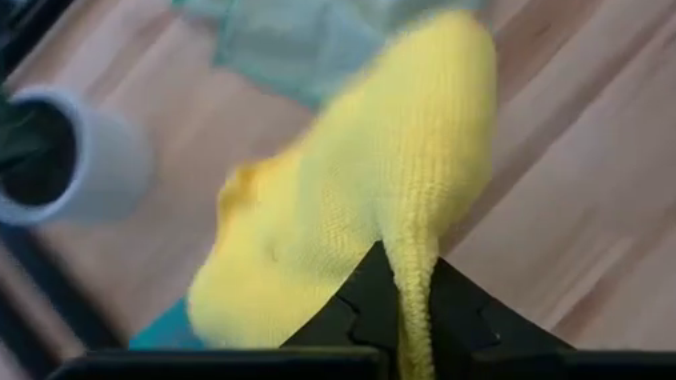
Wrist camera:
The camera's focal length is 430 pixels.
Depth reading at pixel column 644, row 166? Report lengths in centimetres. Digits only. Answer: 28.8
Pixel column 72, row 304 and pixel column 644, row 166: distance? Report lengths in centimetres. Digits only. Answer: 46.4
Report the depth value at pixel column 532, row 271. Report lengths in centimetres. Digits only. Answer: 30.1
